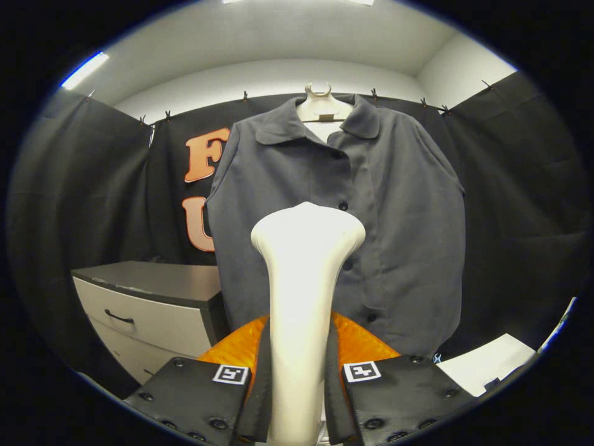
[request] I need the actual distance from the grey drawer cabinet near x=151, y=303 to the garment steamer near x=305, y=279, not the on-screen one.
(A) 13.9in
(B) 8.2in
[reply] (A)
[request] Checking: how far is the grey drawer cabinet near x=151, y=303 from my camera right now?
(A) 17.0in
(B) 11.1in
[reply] (B)
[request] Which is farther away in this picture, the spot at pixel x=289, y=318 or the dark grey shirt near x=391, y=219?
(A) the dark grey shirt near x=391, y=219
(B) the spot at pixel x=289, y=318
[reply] (A)
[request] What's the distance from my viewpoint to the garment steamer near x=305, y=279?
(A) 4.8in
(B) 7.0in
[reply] (A)
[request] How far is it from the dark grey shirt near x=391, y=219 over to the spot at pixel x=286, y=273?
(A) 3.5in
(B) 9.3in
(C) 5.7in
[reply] (B)
